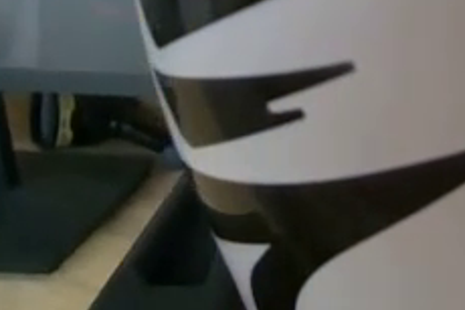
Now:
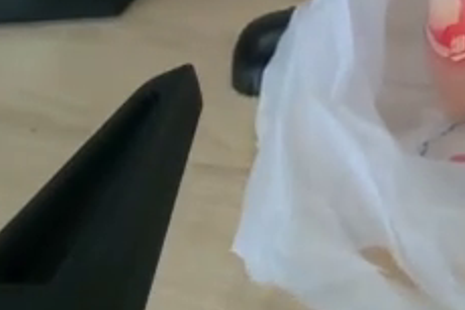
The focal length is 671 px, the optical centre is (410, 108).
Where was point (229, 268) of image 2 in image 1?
out of view
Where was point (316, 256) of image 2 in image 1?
out of view
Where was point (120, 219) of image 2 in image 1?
on the gripper
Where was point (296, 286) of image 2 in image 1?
out of view
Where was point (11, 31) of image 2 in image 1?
out of view
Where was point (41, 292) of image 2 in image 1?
on the gripper
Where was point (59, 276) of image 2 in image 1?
on the gripper
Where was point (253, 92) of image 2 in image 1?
out of view
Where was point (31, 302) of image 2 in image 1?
on the gripper
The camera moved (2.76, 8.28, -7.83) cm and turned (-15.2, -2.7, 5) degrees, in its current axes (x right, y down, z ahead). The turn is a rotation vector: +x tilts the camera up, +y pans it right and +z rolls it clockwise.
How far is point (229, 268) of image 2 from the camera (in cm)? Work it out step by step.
Same point in image 1: out of view, so can't triangulate
Depth by eye ≈ 29.9 cm
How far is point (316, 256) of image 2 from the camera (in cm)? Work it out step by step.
Same point in image 1: out of view, so can't triangulate
Depth by eye ≈ 25.3 cm
